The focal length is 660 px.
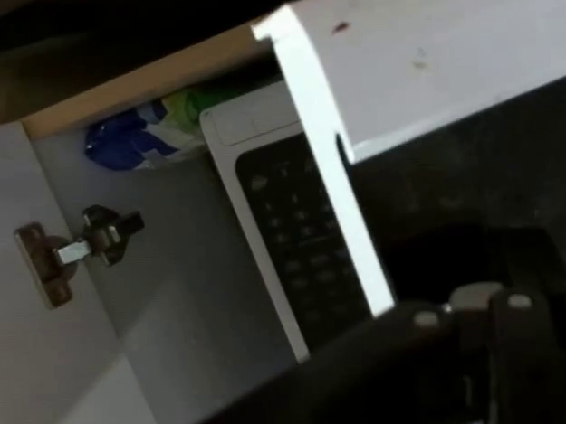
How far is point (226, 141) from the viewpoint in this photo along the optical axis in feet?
1.678

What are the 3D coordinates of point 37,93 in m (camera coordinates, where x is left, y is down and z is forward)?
(0.191, -0.095, 0.567)

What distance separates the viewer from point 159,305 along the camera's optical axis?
0.598 metres

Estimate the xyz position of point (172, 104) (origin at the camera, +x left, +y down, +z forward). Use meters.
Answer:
(0.085, -0.085, 0.546)

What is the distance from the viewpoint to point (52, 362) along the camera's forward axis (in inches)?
19.18

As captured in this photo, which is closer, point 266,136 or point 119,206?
point 266,136

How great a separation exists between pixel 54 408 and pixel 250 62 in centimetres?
27.1

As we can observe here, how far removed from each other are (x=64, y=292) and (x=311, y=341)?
183mm

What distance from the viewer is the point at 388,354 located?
10.8cm

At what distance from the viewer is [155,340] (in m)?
0.578

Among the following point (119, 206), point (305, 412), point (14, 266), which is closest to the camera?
point (305, 412)

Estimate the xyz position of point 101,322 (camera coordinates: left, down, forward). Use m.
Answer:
(0.134, 0.083, 0.536)

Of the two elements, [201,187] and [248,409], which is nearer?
[248,409]

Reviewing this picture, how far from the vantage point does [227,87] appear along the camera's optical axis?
537 millimetres

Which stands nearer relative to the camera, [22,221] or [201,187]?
[22,221]

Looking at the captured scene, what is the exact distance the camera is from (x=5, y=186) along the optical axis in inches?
19.51

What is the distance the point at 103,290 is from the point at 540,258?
1.475 feet

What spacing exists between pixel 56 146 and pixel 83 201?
4.6 centimetres

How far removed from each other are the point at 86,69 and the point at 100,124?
0.046 m

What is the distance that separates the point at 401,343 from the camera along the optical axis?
0.111 metres

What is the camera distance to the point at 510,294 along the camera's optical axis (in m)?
0.125

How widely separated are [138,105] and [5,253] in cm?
15.6

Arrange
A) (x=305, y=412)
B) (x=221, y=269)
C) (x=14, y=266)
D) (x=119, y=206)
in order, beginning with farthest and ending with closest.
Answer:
(x=221, y=269), (x=119, y=206), (x=14, y=266), (x=305, y=412)
